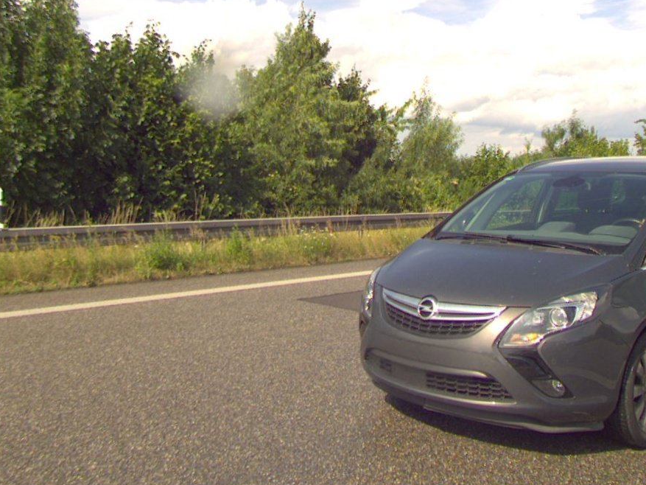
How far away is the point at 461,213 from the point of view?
18.0 feet

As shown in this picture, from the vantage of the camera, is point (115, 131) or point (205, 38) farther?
point (205, 38)

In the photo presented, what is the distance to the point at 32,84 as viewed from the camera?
12.6 metres

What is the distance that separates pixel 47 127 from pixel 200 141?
352cm

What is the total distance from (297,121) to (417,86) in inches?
299

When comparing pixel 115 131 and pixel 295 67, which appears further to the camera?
pixel 295 67

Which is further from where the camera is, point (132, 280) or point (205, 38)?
point (205, 38)

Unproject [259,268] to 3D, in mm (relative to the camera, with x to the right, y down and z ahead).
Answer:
(-1044, 406, 11984)

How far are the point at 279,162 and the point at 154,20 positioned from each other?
4.38 meters

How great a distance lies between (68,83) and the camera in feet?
41.6

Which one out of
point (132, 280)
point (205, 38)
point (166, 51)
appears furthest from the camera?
point (205, 38)

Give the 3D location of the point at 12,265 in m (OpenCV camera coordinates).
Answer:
(-4.23, 0.30, 9.82)

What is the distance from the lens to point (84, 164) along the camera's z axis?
1352cm

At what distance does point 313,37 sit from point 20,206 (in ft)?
39.4

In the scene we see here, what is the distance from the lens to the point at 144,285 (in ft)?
32.5

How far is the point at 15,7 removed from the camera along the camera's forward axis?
1299 centimetres

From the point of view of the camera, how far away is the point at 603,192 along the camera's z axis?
6.18 m

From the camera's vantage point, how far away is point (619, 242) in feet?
14.3

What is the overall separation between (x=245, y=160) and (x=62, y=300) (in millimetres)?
10855

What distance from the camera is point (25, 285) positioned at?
949 centimetres

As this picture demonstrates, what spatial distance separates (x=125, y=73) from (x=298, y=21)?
23.6 ft

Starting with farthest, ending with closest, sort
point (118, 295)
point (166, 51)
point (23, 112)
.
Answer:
point (166, 51)
point (23, 112)
point (118, 295)

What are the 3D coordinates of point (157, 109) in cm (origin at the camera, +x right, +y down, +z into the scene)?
(-339, -259, 1457)
